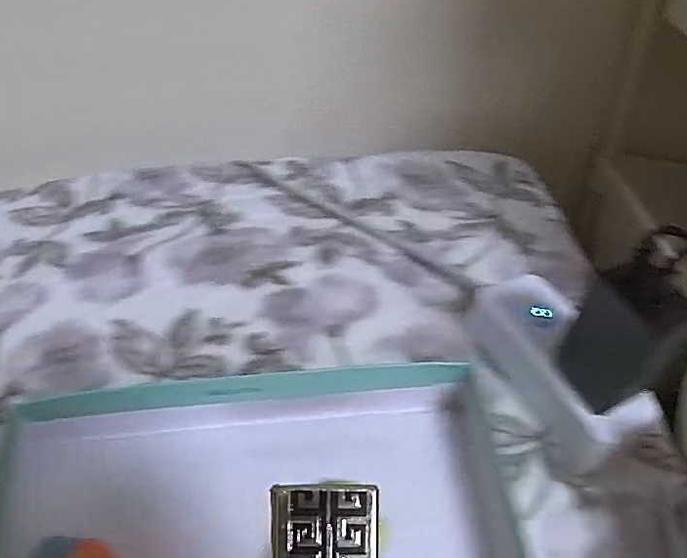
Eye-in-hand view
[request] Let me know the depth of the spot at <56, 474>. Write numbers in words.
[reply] Twenty-six centimetres
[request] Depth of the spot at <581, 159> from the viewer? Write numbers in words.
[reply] Fifty-five centimetres
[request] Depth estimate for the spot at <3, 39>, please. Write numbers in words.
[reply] Forty-one centimetres
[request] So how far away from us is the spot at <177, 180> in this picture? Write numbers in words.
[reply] Forty-six centimetres
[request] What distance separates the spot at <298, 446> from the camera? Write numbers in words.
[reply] Twenty-seven centimetres
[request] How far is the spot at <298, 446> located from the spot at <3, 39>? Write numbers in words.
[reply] Forty centimetres
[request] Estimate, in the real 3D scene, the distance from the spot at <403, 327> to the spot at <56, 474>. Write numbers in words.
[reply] Twenty centimetres
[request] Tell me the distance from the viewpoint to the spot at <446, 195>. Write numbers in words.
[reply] Forty-six centimetres
